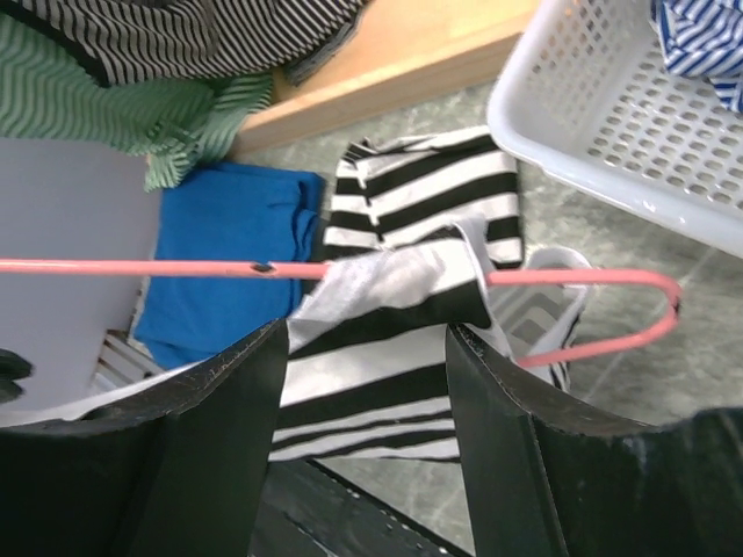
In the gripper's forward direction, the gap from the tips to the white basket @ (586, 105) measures 26 centimetres.
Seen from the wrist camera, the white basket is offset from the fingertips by 17 centimetres to the right.
